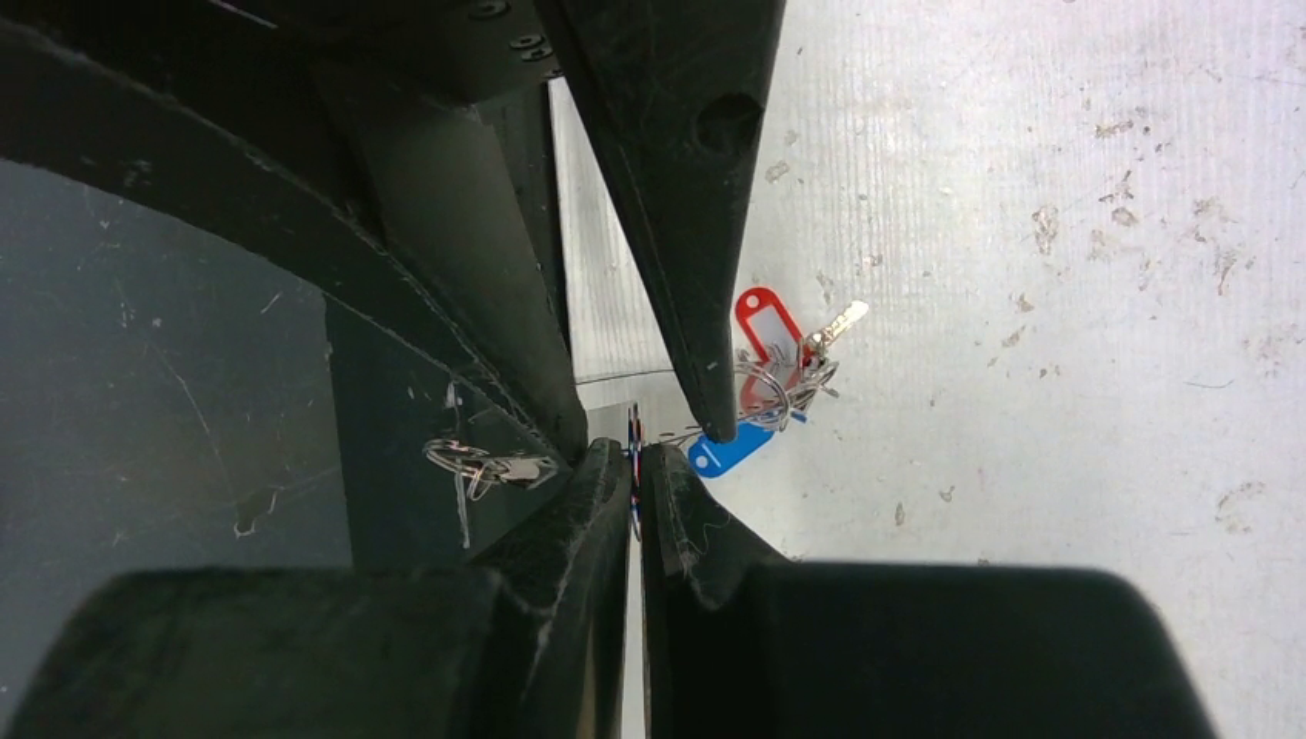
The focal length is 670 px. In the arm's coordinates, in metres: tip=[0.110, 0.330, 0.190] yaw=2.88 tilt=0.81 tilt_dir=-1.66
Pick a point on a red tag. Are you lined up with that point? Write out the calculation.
Red tag: at (767, 328)
Spot straight below the gripper: (709, 375)
Error right in the image ≈ 0.028 m
Error up in the image ≈ 0.023 m
Image right, in the arm's axes = (cos(yaw), sin(yaw)) = (cos(2.88), sin(2.88)) = (-0.966, 0.259)
Image up, in the arm's axes = (-sin(yaw), cos(yaw)) = (-0.259, -0.966)
Move = error right · image right + error up · image up = 0.028 · (-0.966, 0.259) + 0.023 · (-0.259, -0.966) = (-0.033, -0.015) m
Target = tip + move = (0.110, 0.330) + (-0.033, -0.015) = (0.077, 0.315) m
Distance to move = √((-0.033)² + (-0.015)²) = 0.036 m
Lined up (within 0.02 m)? 0.036 ≥ 0.02, so no
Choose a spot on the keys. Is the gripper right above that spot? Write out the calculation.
Keys: at (800, 362)
Spot straight below the gripper: (709, 375)
Error right in the image ≈ 0.044 m
Error up in the image ≈ 0.007 m
Image right, in the arm's axes = (cos(yaw), sin(yaw)) = (cos(2.88), sin(2.88)) = (-0.966, 0.259)
Image up, in the arm's axes = (-sin(yaw), cos(yaw)) = (-0.259, -0.966)
Move = error right · image right + error up · image up = 0.044 · (-0.966, 0.259) + 0.007 · (-0.259, -0.966) = (-0.044, 0.005) m
Target = tip + move = (0.110, 0.330) + (-0.044, 0.005) = (0.066, 0.335) m
Distance to move = √((-0.044)² + 0.005²) = 0.044 m
Lined up (within 0.02 m)? 0.044 ≥ 0.02, so no
